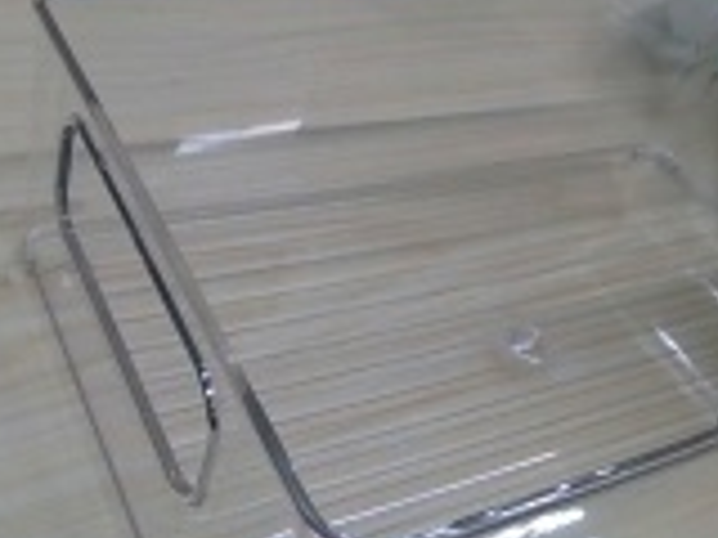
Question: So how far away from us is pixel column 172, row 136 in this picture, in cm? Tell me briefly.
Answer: Pixel column 172, row 136 sits about 31 centimetres away.

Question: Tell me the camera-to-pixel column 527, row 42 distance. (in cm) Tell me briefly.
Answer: Close to 33 centimetres.

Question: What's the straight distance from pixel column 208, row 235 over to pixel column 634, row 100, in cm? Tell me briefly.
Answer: It comes to 20 centimetres.

